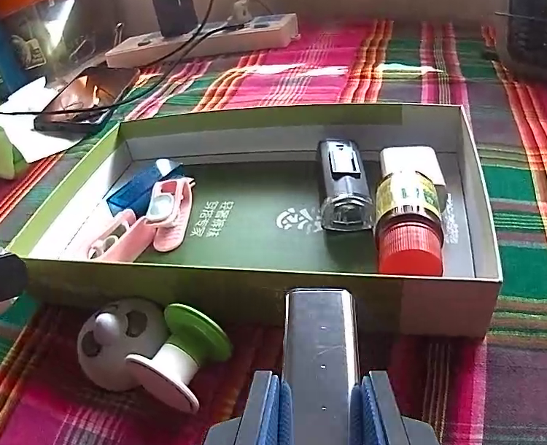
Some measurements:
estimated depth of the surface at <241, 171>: 29.2 cm
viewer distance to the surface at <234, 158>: 30.4 cm
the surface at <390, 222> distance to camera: 18.9 cm
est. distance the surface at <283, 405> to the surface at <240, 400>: 6.6 cm
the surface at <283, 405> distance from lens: 10.8 cm
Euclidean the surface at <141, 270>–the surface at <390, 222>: 10.8 cm
